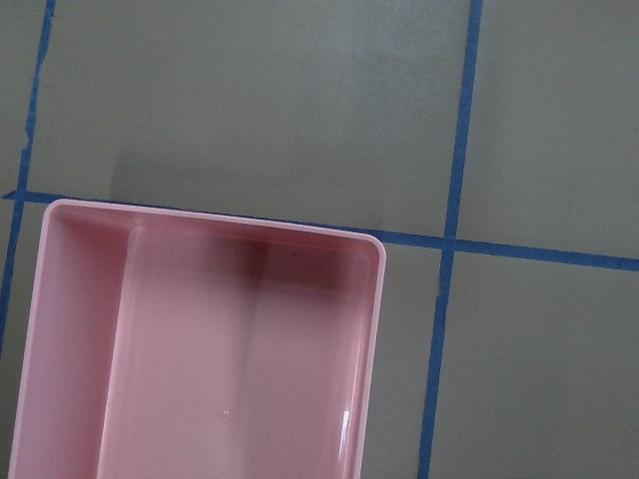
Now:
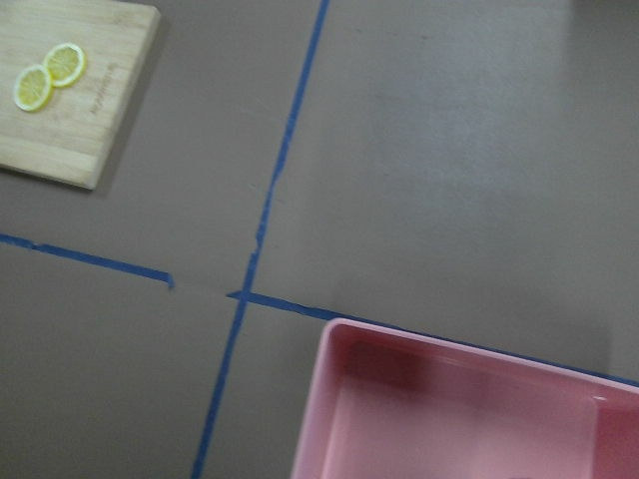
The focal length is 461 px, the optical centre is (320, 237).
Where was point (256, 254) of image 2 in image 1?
[28, 149]
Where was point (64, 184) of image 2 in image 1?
out of view
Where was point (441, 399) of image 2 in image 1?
[223, 275]
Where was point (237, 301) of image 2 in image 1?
[13, 202]
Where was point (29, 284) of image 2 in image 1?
out of view
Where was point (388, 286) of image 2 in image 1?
[167, 168]
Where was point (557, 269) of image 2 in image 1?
[334, 130]
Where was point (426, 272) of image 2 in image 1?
[204, 148]
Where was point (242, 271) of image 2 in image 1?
[15, 170]
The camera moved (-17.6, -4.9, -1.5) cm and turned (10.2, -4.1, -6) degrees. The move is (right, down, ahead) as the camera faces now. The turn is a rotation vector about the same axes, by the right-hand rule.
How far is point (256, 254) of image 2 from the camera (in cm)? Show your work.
In image 1: (28, 149)
Lens distortion: small
With the camera's turn undone = (28, 149) rotated by (-10.2, 4.1, 6) degrees = (84, 207)
Parallax in x = 84 − 256 = -172 px
Pixels from centre = 84 − 320 = -236 px
Depth = (focal length × move right − pixels from centre × move ahead) / parallax = (461 × (-17.6) − (-236) × (-1.5)) / (-172) = (-8113.6 − 354) / (-172) = -8467.6 / (-172) = 49.2 cm
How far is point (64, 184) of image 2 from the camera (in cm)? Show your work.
In image 1: out of view, so can't triangulate
Depth ≈ 55.1 cm
